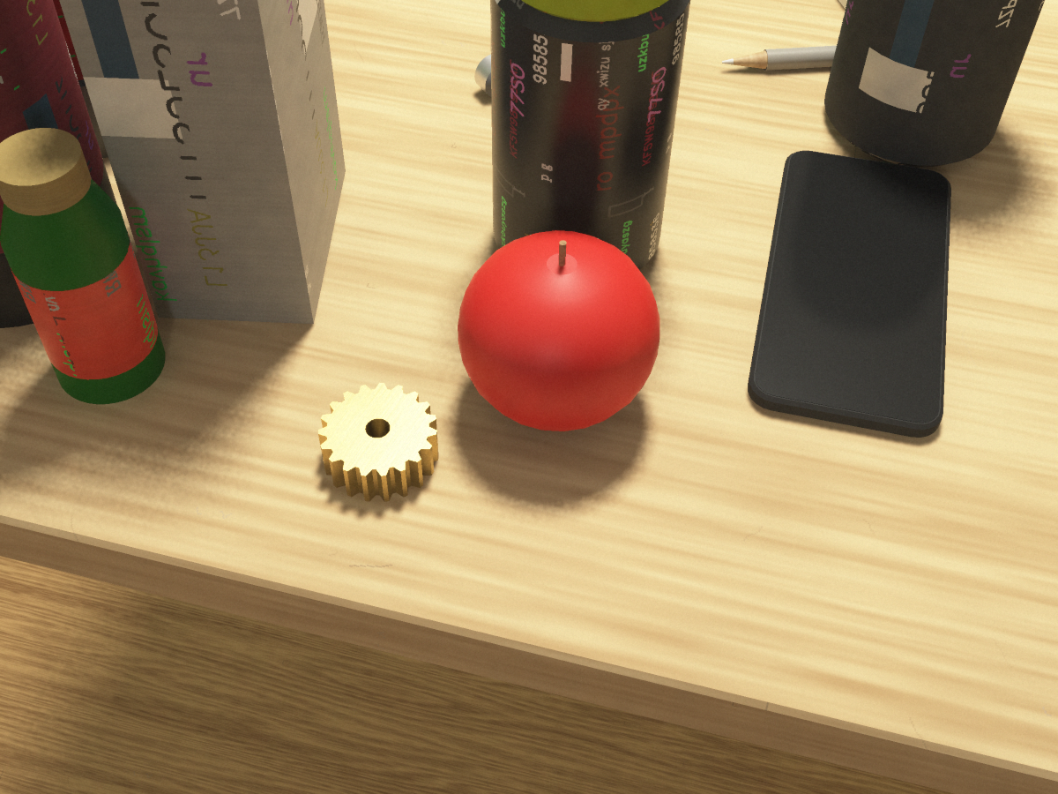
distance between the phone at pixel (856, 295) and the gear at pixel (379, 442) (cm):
21
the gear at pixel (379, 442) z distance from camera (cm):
46
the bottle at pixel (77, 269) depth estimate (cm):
43
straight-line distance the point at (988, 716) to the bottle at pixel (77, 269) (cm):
34
